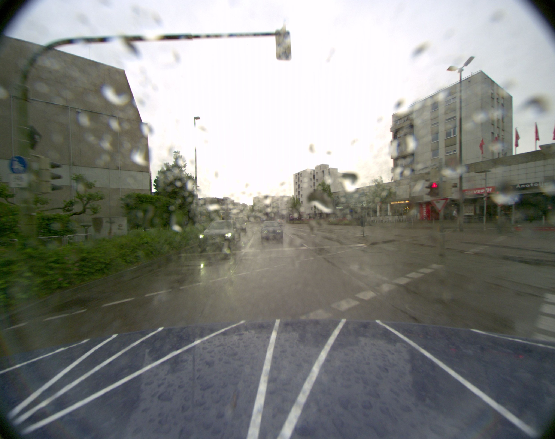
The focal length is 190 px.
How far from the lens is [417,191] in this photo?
3211 cm

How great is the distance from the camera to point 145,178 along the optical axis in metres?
18.5

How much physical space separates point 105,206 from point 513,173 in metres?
43.5

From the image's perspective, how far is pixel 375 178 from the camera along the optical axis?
37.8 m

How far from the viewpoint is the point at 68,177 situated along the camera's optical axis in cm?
1579

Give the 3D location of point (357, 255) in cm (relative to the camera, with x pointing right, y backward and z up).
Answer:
(340, -843, -145)

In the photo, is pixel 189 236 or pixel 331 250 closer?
pixel 331 250

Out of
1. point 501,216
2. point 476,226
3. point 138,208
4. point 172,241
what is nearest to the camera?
point 172,241

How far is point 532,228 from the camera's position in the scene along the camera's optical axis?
638 inches

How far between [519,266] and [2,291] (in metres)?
38.5

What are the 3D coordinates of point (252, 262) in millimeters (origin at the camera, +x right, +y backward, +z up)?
(-1033, -7585, -1596)

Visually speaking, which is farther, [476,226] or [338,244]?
[476,226]

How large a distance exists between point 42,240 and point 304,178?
7286 cm

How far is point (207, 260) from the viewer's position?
8.59m

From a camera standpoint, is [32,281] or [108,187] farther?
[108,187]

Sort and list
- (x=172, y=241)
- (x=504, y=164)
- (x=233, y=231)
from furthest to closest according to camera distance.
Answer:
(x=504, y=164), (x=233, y=231), (x=172, y=241)

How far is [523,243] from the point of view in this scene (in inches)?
383

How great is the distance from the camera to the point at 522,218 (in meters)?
22.8

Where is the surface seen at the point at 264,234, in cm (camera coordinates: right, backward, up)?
(-108, -1490, -100)

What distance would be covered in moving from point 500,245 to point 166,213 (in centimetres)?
2449

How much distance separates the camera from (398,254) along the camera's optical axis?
8.28 m

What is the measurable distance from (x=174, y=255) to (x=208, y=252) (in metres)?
1.84

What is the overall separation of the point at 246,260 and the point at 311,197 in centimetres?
6863
